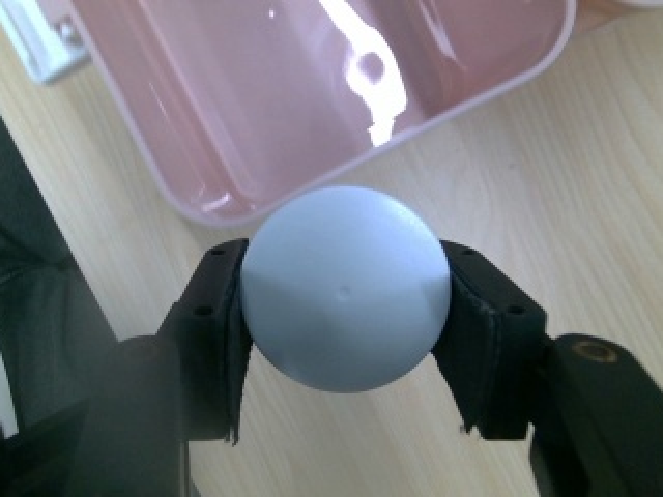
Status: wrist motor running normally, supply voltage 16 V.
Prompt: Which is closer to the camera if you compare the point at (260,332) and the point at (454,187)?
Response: the point at (260,332)

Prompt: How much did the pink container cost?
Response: The photo can't show what the pink container cost.

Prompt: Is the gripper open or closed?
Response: Partly open, around an object

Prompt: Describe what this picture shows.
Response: Two black gripper jaws hold a smooth, round, pale blue object above a light wooden surface, next to a shiny pink container.

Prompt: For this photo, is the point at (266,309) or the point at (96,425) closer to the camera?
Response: the point at (96,425)

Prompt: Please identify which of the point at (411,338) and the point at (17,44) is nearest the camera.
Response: the point at (411,338)

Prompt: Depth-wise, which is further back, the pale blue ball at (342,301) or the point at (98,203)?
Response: the point at (98,203)

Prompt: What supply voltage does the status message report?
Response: The status message reports a supply voltage of 16 V.

